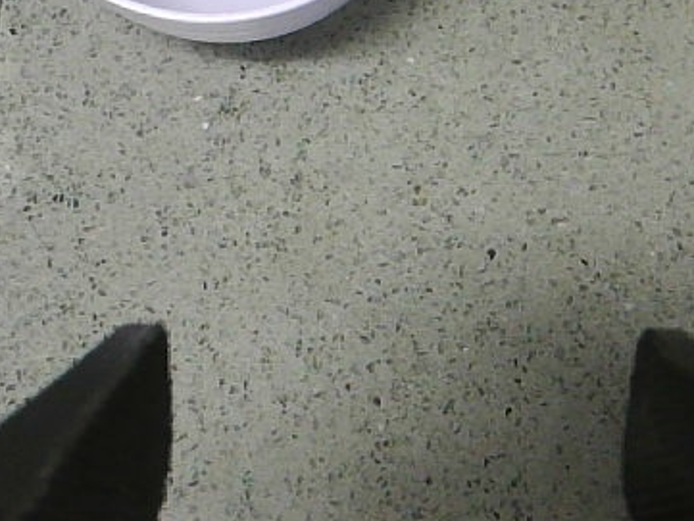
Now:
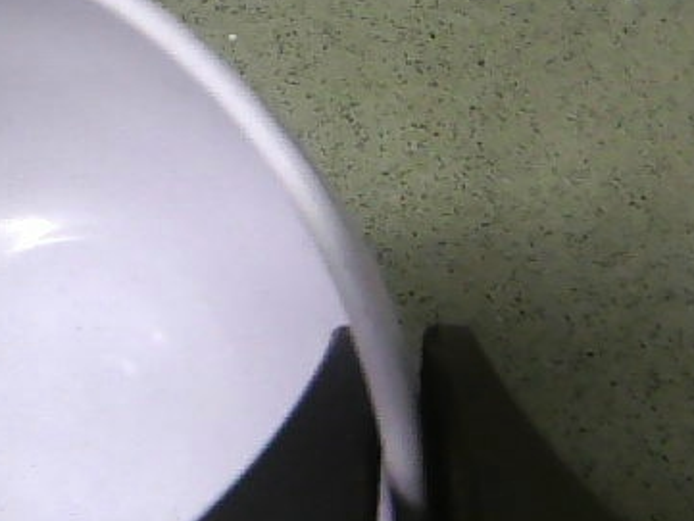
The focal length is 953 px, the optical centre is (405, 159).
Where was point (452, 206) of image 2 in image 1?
[598, 109]
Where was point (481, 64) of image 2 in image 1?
out of view
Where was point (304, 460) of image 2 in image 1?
on the gripper
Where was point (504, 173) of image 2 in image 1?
[666, 73]
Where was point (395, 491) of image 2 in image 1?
on the gripper
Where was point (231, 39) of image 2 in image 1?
out of view
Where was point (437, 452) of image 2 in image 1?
on the gripper
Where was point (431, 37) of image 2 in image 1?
out of view
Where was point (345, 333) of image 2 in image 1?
on the gripper
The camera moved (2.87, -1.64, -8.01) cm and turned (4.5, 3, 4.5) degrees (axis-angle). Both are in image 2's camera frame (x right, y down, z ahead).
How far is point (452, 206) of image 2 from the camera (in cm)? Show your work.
In image 1: (598, 109)
Lens distortion: small
Corrected for the turn = (598, 109) rotated by (-4.5, -3, -4.5) degrees = (545, 171)
Shift in x = 545 - 452 = 93 px
Pixels from centre = 545 - 405 = 140 px
Depth = (focal length · move right - pixels from centre · move ahead) / shift = (953 · 2.87 - 140 · (-8.01)) / 93 = (2735.11 - (-1121.4)) / 93 = 3856.51 / 93 = 41.5 cm
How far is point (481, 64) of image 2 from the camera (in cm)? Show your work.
In image 1: out of view, so can't triangulate
Depth ≈ 44.9 cm
